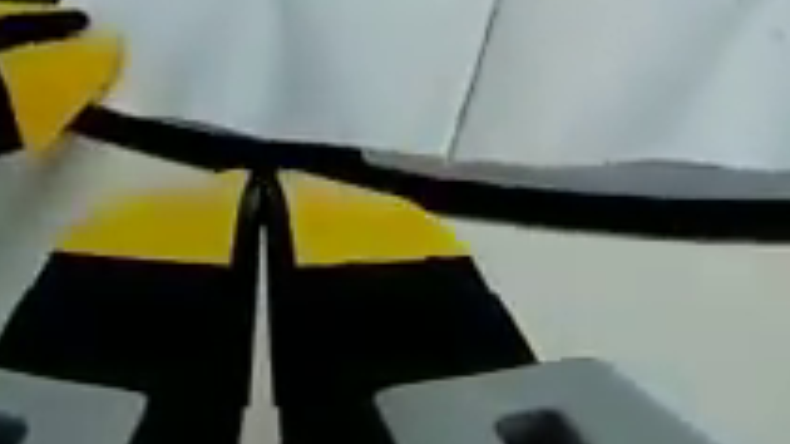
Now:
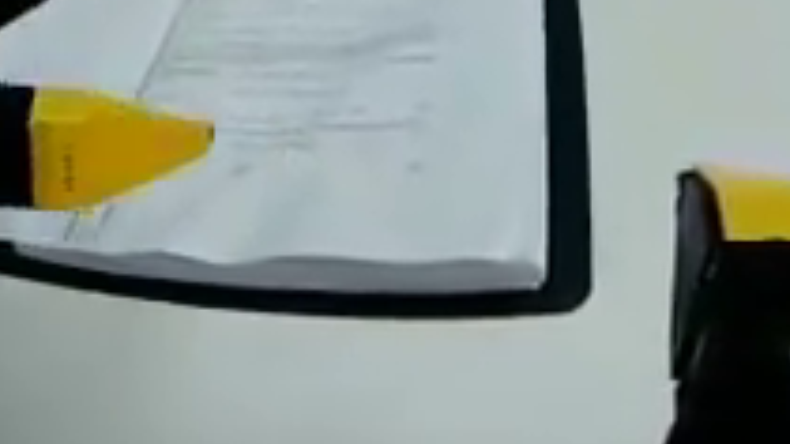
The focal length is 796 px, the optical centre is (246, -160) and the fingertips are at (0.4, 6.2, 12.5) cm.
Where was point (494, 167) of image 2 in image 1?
out of view
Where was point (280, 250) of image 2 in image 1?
out of view
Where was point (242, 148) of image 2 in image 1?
out of view
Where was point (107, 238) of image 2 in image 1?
[534, 136]
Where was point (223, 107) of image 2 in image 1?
out of view
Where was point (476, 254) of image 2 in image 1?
out of view
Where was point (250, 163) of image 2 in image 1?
out of view
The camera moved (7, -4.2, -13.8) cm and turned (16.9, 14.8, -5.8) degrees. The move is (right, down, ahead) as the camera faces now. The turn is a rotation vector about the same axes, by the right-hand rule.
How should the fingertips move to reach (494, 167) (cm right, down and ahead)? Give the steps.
Same point in image 1: out of view, so can't triangulate
Depth ≈ 25.6 cm
Right of the camera ≈ 8.8 cm
Down from the camera ≈ 11.6 cm
Offset = (right, down, depth) - fingertips = (8.8, 11.6, 25.6) - (0.4, 6.2, 12.5) = (8.4, 5.4, 13.1) cm
Would the fingertips close on that exact spot? no
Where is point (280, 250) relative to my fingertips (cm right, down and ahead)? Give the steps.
Same point in image 1: out of view, so can't triangulate
Depth ≈ 25.0 cm
Right of the camera ≈ 1.2 cm
Down from the camera ≈ 14.2 cm
Offset = (right, down, depth) - fingertips = (1.2, 14.2, 25.0) - (0.4, 6.2, 12.5) = (0.8, 8.0, 12.5) cm
Would the fingertips close on that exact spot? no
